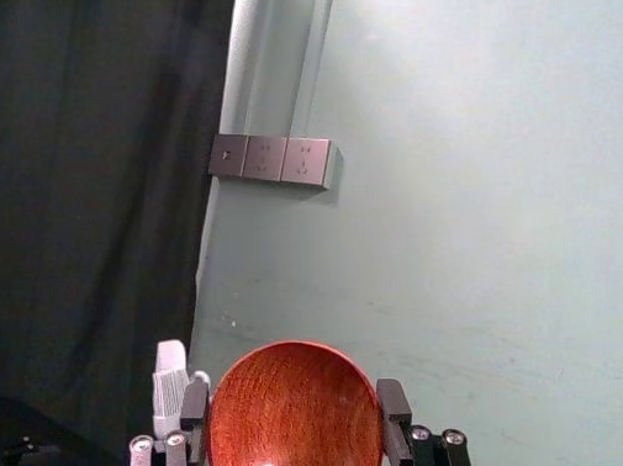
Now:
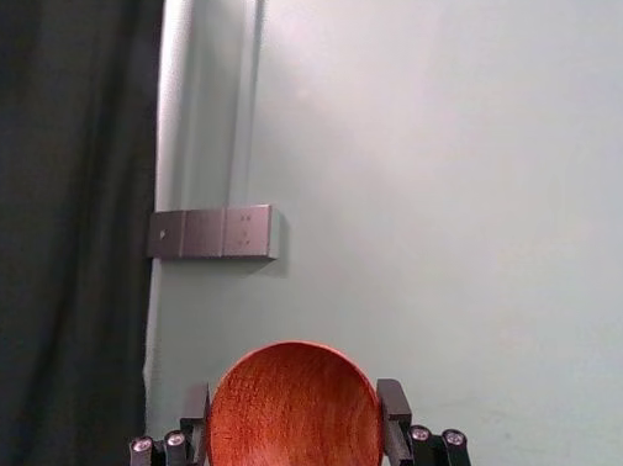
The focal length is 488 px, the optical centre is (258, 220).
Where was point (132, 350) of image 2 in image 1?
[188, 255]
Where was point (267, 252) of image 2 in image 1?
[322, 182]
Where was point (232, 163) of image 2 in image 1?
[296, 96]
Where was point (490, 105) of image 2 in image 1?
[551, 70]
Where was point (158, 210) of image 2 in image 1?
[222, 132]
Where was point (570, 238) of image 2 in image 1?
[602, 201]
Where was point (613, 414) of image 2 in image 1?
[608, 352]
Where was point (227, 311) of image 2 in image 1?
[277, 231]
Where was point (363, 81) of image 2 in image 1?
[433, 33]
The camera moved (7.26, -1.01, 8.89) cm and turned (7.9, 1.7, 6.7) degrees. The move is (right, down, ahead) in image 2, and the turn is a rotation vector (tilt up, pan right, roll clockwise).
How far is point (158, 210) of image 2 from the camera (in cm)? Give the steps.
Same point in image 1: (222, 132)
Lens distortion: small
Corrected for the turn = (222, 132) rotated by (-7.9, -1.7, -6.7) degrees = (202, 205)
Disparity in x = 202 - 158 = 44 px
Pixels from centre = 202 - 258 = -56 px
Depth = (focal length × move right - pixels from centre × move ahead) / disparity = (488 × 7.26 - (-56) × 8.89) / 44 = (3542.88 - (-497.84)) / 44 = 4040.72 / 44 = 91.8 cm
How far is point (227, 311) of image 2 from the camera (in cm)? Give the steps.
Same point in image 1: (277, 231)
Lens distortion: small
Corrected for the turn = (277, 231) rotated by (-7.9, -1.7, -6.7) degrees = (268, 297)
Disparity in x = 268 - 227 = 41 px
Pixels from centre = 268 - 258 = 10 px
Depth = (focal length × move right - pixels from centre × move ahead) / disparity = (488 × 7.26 - 10 × 8.89) / 41 = (3542.88 - 88.9) / 41 = 3453.98 / 41 = 84.2 cm
